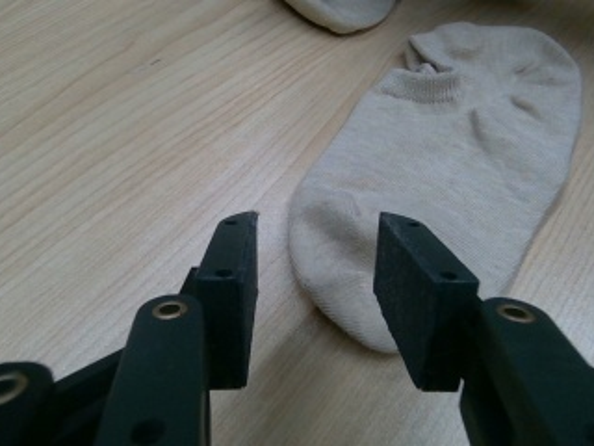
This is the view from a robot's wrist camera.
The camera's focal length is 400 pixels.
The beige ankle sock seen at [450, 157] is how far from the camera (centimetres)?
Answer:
17.0
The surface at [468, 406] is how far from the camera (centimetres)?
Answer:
7.2
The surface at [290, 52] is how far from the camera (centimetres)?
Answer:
20.5
